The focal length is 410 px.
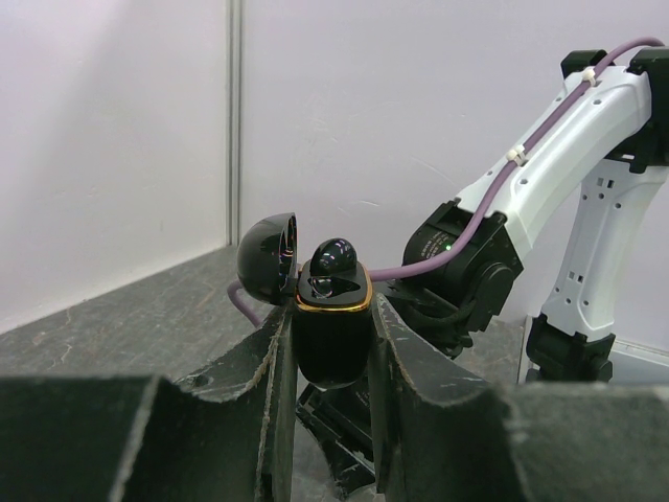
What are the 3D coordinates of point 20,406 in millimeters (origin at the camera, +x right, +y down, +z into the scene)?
(-26, 12, 33)

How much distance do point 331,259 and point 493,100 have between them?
0.717 meters

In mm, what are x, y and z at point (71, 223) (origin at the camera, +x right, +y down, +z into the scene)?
(-461, -51, 695)

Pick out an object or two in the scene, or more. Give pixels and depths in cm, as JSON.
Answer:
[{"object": "charging case", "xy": [332, 350], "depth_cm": 12.0}]

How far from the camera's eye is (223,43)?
905 mm

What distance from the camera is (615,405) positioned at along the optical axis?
3.3 cm

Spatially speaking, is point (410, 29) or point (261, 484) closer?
point (261, 484)

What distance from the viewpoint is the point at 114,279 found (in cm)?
79.1

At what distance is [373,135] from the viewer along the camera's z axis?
33.42 inches

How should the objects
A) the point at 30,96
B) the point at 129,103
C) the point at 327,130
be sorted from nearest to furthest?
the point at 30,96
the point at 129,103
the point at 327,130

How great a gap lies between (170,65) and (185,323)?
507mm

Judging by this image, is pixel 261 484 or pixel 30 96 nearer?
pixel 261 484

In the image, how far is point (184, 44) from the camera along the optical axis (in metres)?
0.815

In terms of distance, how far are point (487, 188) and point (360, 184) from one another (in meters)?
0.577

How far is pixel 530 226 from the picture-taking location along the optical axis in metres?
0.315

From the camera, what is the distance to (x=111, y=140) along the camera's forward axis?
72.6cm

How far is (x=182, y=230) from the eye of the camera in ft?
3.041

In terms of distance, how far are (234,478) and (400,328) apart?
0.063m
